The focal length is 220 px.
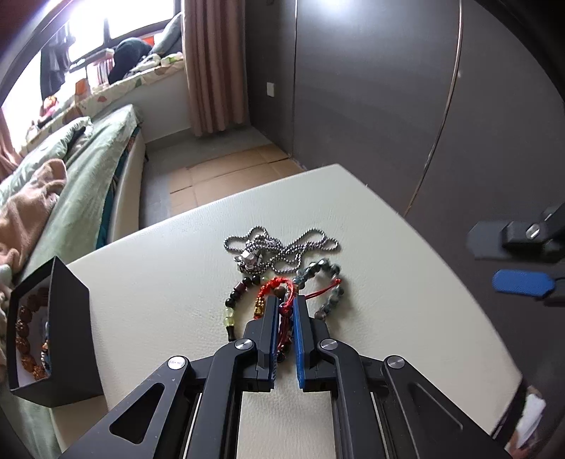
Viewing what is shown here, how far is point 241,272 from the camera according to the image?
0.579ft

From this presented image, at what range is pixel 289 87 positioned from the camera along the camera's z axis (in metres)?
0.862

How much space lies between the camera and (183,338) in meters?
0.141

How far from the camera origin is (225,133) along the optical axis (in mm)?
1421

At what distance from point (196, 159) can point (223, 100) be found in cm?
47.8

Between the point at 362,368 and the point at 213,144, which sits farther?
the point at 213,144

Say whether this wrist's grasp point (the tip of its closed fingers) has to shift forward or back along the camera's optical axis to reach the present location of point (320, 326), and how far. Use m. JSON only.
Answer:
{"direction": "back", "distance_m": 0.038}

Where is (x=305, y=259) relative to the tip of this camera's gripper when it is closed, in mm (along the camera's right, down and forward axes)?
(19, -23, 57)

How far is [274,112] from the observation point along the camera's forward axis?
110.5 centimetres

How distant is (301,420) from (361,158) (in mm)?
751

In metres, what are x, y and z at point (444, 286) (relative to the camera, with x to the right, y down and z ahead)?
(0.149, 0.038, 0.161)

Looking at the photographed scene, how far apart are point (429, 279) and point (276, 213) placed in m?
0.165

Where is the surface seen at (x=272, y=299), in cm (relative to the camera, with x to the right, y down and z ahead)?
(-0.6, 2.9, 11.4)

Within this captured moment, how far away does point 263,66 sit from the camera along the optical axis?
0.969 meters

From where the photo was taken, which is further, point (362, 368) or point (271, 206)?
point (271, 206)

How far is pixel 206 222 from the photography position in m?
0.217

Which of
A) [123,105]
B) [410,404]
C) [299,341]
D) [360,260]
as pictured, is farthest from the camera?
[123,105]

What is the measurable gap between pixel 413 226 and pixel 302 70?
2.579 feet

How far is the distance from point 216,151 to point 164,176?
0.366m

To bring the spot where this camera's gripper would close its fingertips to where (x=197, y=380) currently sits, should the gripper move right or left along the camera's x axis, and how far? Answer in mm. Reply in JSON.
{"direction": "left", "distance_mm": 30}

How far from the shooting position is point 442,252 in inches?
19.61

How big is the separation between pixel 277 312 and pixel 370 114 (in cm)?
68.4

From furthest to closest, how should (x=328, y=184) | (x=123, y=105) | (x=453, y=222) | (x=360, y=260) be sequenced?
(x=123, y=105)
(x=453, y=222)
(x=328, y=184)
(x=360, y=260)

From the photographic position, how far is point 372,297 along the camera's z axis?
162mm

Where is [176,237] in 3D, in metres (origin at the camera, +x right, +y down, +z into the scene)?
(-0.111, -0.008, 0.204)

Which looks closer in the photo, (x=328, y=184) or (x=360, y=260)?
(x=360, y=260)

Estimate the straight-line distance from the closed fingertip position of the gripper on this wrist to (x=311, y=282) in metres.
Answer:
0.047
